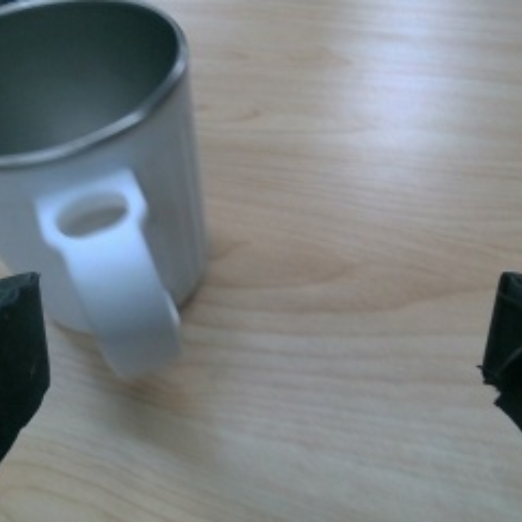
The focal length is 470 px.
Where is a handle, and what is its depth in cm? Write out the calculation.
Pixel: (90, 214)
Endpoints: (83, 185), (145, 371)
Size in the image = sqrt((145 - 83)^2 + (371 - 185)^2) = 196 px
Real size: about 5.5 cm
Distance = focal length * real size / size in the image = 470 * 5.5 / 196 = 13.2 cm
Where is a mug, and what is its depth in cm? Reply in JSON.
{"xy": [42, 105], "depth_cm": 17.6}
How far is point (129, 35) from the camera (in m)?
0.16
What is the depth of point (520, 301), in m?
0.08
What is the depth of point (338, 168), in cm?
24.6
